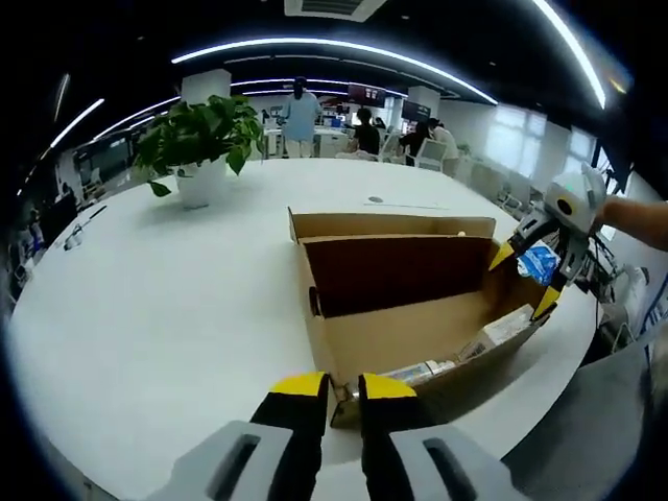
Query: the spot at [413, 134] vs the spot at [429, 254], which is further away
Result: the spot at [413, 134]
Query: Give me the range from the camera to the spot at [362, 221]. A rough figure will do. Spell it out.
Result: thirty-eight centimetres
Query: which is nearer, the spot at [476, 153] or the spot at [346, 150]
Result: the spot at [346, 150]
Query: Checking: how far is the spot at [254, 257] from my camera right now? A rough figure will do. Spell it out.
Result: thirty-three centimetres
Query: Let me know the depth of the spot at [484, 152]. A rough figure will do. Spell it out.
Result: three hundred sixty-three centimetres
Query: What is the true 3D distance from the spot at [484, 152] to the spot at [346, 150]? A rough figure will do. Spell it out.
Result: three hundred thirty-five centimetres
